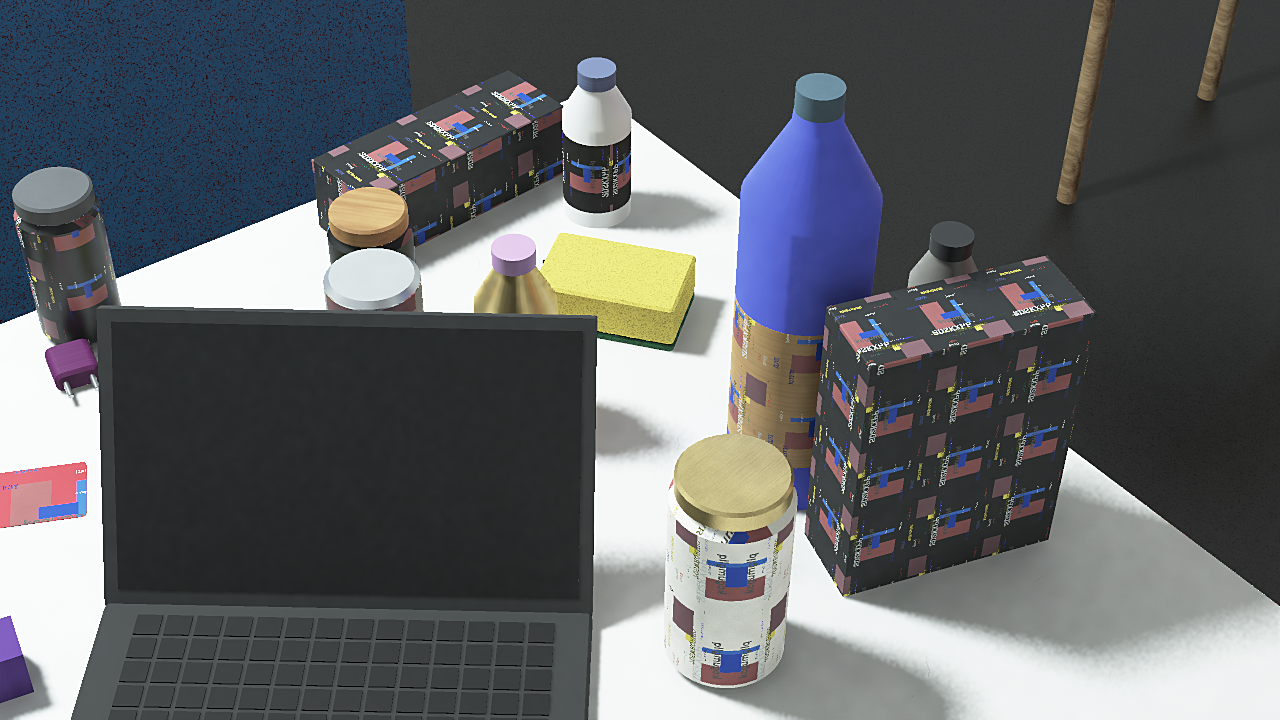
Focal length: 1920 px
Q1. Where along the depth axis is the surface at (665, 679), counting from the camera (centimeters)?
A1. About 119.3 cm

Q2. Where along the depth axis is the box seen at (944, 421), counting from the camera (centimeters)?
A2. About 117.1 cm

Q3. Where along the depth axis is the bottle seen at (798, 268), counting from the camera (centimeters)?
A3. About 117.1 cm

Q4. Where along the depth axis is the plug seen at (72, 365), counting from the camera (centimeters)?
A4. About 138.4 cm

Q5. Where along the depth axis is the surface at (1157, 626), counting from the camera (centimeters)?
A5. About 123.1 cm

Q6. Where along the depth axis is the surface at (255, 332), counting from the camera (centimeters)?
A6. About 118.9 cm

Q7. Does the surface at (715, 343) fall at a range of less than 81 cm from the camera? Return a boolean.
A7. False

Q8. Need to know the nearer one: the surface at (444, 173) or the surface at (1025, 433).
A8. The surface at (1025, 433)

